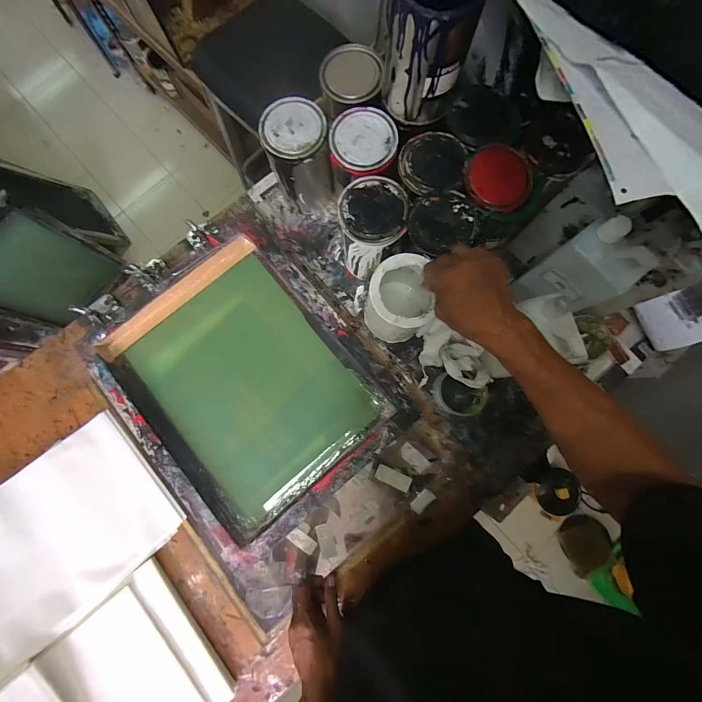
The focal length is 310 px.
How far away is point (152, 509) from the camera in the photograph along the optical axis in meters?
0.555

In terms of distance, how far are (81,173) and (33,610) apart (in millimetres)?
1753

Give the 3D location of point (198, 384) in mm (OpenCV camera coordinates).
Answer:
(-287, 63, 580)

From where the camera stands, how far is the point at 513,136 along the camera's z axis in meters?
0.504

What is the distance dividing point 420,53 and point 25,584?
962 mm

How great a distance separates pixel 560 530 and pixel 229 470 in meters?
1.313

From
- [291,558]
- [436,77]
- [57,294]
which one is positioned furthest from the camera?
[57,294]

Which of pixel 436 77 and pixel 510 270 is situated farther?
pixel 510 270

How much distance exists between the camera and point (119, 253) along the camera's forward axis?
4.736 feet

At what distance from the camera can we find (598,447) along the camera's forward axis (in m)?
0.318

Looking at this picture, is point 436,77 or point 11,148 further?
point 11,148

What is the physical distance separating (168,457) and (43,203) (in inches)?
62.41

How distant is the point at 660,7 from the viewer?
0.344 meters

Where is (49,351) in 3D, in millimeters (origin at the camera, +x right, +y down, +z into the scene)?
(-576, 0, 590)

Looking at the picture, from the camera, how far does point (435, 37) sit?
362mm

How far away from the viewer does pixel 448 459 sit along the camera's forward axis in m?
0.555

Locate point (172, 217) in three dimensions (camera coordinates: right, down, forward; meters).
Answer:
(-0.867, -0.646, 1.497)

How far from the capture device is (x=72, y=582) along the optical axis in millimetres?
500

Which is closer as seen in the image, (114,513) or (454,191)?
(454,191)

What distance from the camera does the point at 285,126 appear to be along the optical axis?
0.485 meters

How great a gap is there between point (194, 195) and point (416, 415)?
5.081 ft

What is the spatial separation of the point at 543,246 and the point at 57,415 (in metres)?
0.925

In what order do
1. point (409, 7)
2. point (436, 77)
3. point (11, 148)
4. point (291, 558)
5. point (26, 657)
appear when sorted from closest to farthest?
1. point (409, 7)
2. point (436, 77)
3. point (26, 657)
4. point (291, 558)
5. point (11, 148)
